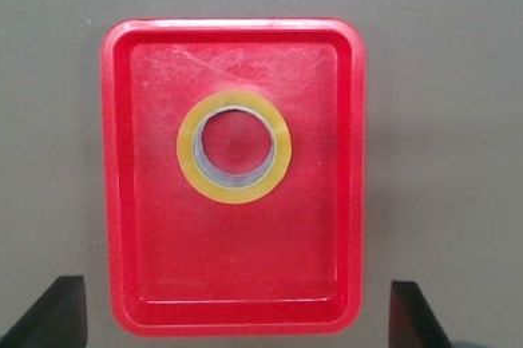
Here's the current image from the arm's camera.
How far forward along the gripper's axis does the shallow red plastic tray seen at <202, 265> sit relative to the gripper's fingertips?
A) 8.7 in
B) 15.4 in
B)
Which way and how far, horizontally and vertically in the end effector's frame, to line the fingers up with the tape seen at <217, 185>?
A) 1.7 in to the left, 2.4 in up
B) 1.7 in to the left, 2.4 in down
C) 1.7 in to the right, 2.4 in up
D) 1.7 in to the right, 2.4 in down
B)
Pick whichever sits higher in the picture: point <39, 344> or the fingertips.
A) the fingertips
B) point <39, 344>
A)
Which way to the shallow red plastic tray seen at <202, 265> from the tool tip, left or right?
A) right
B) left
B)
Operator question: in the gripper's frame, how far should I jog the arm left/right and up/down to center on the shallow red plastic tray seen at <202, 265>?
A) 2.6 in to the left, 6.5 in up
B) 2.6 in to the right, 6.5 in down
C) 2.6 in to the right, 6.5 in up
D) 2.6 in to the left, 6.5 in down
D)
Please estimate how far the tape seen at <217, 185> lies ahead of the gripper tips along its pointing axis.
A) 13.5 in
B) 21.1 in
A)
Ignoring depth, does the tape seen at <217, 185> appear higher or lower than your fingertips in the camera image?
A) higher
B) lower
A)
